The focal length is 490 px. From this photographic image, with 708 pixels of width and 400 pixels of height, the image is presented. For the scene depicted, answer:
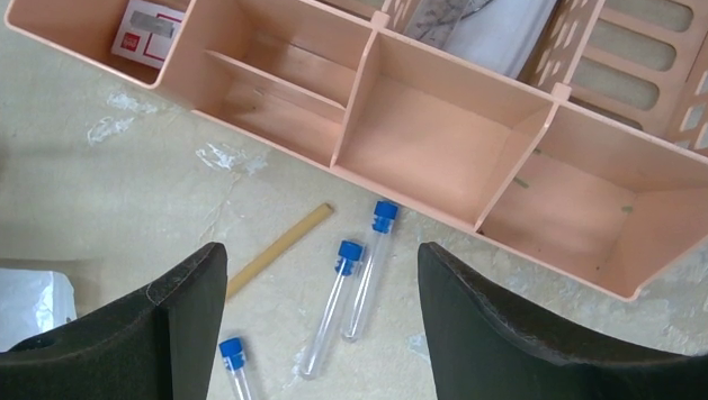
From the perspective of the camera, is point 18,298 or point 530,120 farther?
point 18,298

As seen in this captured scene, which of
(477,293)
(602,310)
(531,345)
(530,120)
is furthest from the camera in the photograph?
(602,310)

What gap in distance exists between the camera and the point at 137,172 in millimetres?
301

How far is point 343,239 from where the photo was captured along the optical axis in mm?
287

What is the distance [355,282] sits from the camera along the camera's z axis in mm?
290

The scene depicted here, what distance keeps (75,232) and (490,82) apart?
0.262 meters

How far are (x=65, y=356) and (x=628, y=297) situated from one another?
0.820 feet

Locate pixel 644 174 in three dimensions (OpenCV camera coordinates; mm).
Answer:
(140, -12, 243)

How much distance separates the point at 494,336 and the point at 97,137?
0.972 ft

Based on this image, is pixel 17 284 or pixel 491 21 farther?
pixel 17 284

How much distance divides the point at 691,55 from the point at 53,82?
38.4 cm

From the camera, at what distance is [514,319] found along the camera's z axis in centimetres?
8.7

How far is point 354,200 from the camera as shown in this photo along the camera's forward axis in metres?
0.293

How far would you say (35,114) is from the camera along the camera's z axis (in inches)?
12.03

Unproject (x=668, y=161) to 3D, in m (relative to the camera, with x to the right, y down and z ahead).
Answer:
(0.133, -0.016, 0.213)

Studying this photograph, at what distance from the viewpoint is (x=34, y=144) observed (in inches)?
12.00

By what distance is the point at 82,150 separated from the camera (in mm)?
303

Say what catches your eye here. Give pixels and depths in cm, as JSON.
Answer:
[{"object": "divider", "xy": [427, 127], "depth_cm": 26.5}]
